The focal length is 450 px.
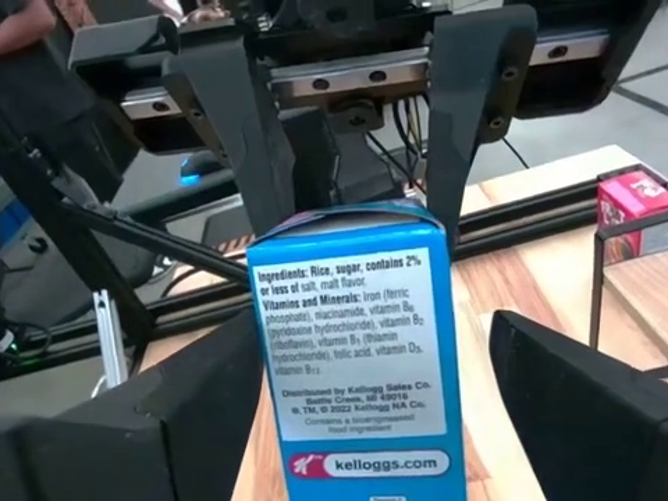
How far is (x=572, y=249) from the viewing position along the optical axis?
1.870 feet

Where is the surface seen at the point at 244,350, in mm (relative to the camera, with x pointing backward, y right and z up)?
(-88, -17, -19)

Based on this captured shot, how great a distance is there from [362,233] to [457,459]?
53mm

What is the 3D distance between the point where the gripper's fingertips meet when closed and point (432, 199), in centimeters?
4.7

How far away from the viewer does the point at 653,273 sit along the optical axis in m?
0.315

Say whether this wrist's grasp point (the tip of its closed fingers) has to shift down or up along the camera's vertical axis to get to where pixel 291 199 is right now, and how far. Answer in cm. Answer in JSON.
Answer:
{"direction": "up", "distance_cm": 3.6}

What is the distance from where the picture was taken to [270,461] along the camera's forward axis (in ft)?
1.488

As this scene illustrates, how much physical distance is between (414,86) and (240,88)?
0.065 metres

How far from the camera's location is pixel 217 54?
138 millimetres

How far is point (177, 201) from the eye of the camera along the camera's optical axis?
929mm

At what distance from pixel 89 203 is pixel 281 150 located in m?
0.503

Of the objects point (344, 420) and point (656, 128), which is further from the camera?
point (656, 128)

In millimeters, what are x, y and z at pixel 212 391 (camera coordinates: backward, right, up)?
(-73, -20, -23)

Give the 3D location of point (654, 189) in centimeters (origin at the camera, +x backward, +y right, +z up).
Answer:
(-42.2, 30.4, 5.7)

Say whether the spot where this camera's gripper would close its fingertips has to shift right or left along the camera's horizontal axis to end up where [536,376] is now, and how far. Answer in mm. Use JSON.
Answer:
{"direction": "right", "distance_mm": 27}

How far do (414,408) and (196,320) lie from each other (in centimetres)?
60.8

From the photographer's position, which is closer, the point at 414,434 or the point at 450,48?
the point at 414,434

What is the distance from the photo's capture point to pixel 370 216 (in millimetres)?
105

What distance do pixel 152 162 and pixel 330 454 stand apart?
113.9cm

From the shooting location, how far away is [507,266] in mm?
582

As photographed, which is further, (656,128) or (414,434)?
(656,128)

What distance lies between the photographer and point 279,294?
0.319 feet

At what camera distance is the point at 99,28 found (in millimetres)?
147

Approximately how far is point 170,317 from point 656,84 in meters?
3.180

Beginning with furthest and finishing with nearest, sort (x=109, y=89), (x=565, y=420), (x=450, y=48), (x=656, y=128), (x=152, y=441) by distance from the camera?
(x=656, y=128)
(x=109, y=89)
(x=450, y=48)
(x=565, y=420)
(x=152, y=441)

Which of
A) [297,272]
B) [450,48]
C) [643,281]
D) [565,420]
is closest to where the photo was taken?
[565,420]

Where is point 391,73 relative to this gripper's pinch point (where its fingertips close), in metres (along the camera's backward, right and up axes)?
(-0.049, 0.009, 0.081)
